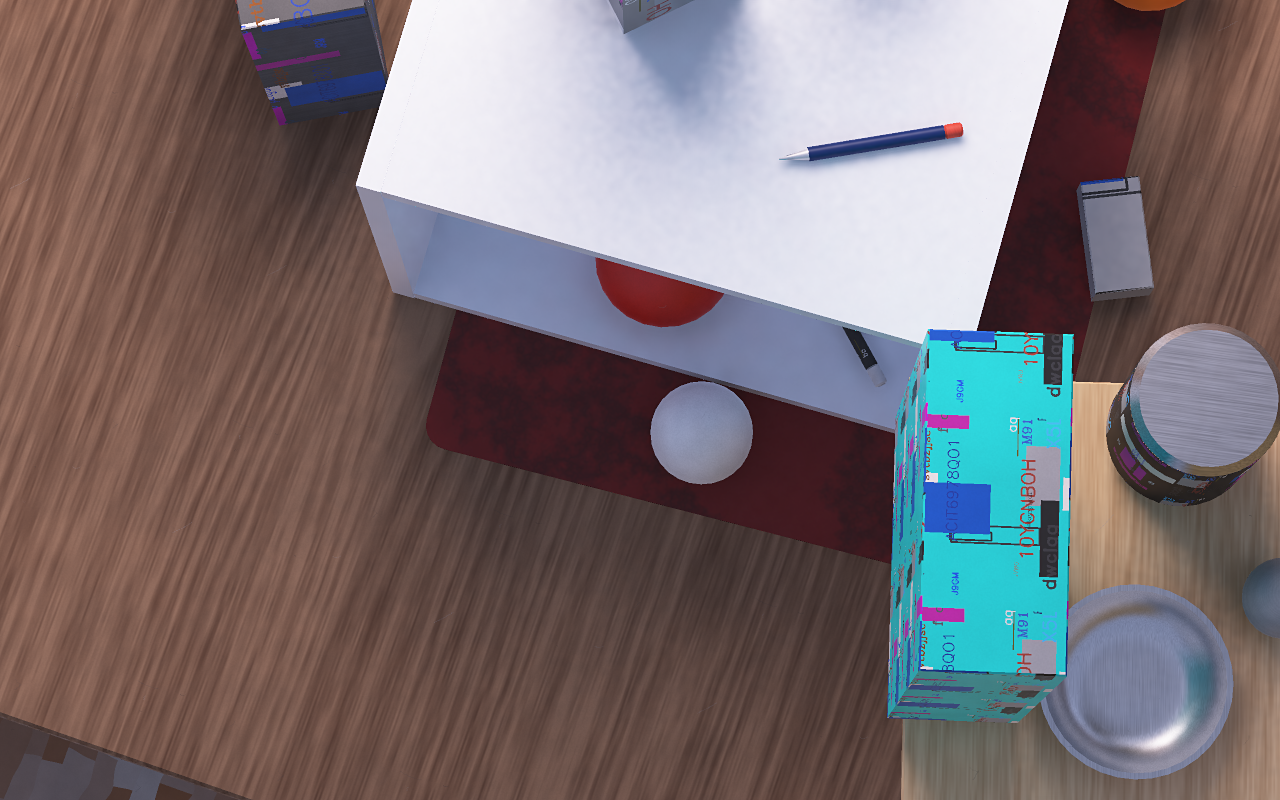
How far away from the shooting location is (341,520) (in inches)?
88.37

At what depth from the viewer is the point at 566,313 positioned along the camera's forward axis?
225.0 centimetres

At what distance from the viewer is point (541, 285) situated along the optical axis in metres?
2.252

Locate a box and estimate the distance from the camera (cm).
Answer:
(1115,238), 224.4 cm

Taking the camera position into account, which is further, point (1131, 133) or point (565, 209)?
point (1131, 133)

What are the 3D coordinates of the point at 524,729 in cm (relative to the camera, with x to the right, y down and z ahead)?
(-6.5, 18.6, 222.4)

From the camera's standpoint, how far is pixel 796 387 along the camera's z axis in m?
2.242

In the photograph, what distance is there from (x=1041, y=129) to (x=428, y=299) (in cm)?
36.9

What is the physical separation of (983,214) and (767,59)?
13.5 centimetres

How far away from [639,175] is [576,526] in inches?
12.52

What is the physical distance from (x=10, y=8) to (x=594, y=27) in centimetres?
45.5

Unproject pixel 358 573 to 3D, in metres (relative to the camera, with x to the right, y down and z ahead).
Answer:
(-0.160, 0.099, 2.240)

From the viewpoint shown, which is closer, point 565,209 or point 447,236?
point 565,209

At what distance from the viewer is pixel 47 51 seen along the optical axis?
7.517 ft

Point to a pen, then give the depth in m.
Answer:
[878, 142], 1.983 m

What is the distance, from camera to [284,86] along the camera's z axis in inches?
86.56

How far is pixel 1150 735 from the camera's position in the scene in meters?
1.943

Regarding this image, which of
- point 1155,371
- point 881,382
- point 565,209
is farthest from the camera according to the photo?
point 881,382

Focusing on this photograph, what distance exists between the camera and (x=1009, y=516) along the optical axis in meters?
1.721
